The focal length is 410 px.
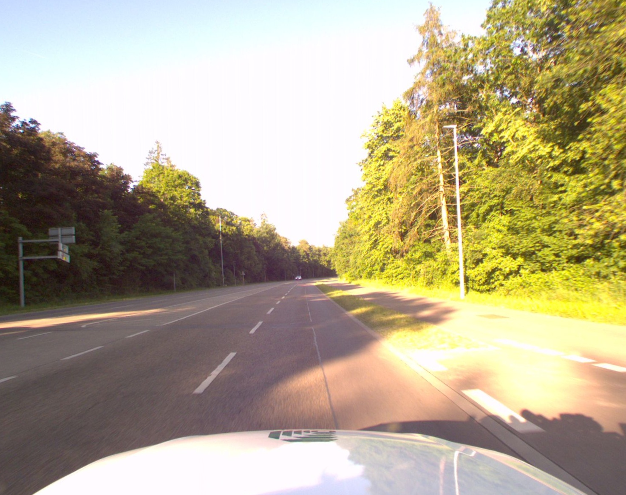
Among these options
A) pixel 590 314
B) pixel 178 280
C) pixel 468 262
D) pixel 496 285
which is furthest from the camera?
pixel 178 280

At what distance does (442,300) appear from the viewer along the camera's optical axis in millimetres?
21276

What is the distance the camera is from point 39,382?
593 cm

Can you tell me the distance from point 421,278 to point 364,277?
2921cm

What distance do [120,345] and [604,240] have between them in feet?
56.5

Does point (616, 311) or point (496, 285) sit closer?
point (616, 311)

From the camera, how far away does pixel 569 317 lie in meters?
12.0

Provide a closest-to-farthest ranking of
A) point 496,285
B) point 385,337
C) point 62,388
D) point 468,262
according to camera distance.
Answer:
point 62,388 → point 385,337 → point 496,285 → point 468,262

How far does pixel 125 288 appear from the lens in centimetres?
4193

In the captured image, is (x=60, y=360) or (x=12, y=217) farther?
(x=12, y=217)

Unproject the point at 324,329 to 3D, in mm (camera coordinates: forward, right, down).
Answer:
(11814, 314, 2354)

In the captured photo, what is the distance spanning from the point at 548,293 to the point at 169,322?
13.6m

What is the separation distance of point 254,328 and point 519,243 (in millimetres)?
13116

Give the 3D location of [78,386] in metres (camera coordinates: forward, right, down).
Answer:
(5.67, -3.38, 1.97)

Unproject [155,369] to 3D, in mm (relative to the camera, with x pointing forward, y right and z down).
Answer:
(6718, -2670, 2034)

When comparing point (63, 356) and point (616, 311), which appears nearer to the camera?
point (63, 356)

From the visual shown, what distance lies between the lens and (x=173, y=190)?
193 feet

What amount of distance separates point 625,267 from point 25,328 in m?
19.7

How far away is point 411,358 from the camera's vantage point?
7.69m

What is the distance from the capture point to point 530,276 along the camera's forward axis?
17.0 meters

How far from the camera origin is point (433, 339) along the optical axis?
952 centimetres

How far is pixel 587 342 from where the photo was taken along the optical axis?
8.12 metres

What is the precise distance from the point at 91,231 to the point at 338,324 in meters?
36.6
